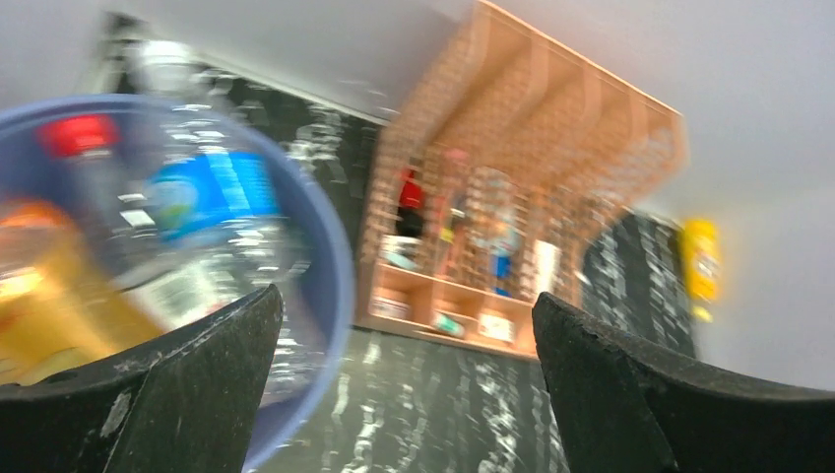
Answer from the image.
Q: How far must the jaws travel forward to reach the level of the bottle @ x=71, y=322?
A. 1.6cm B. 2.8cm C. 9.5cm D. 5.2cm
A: B
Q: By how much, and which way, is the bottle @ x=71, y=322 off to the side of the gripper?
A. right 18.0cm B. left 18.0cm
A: B
